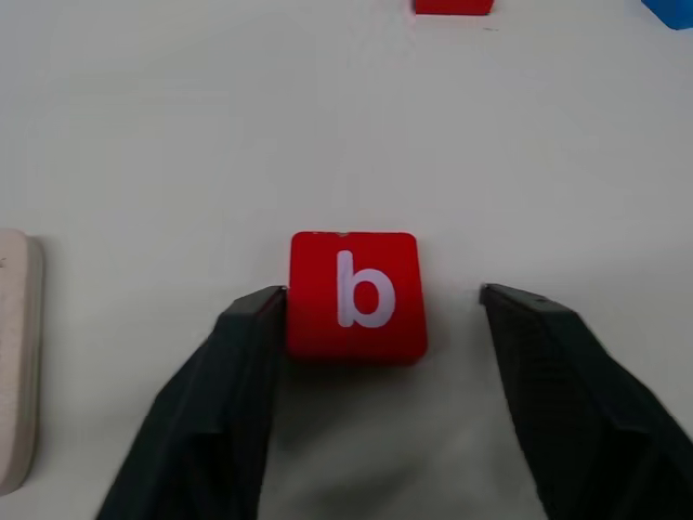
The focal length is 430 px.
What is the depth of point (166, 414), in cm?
6.2
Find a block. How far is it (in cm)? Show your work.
Location: (354, 282)
Edge pixels: (288, 295), (422, 299)
Span in the image = sqrt((422 - 288)^2 + (299 - 295)^2) = 134 px
Real span ≈ 3.0 cm
Distance = focal length * real span / span in the image = 430 * 3.0 / 134 = 9.6 cm
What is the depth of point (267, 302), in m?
0.086
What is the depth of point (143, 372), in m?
0.100
